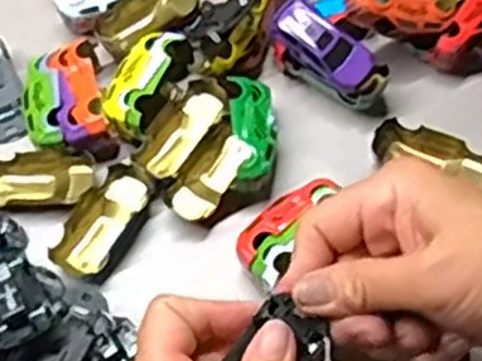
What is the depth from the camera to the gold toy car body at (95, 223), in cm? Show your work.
Opposite edges: (137, 167), (69, 275)
Real span across the view: about 6.7 cm
Span in pixels = sqrt((137 - 69)^2 + (275 - 167)^2) = 128 px
Focal length: about 840 px
Distance from the camera = focal length * real span / span in pixels = 840 * 6.7 / 128 = 44.0 cm
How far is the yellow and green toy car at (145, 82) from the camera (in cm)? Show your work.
Opposite edges: (183, 34), (113, 127)
Real span across the view: about 6.6 cm
Span in pixels = sqrt((183 - 113)^2 + (127 - 34)^2) = 116 px
Distance from the camera = focal length * real span / span in pixels = 840 * 6.6 / 116 = 47.8 cm
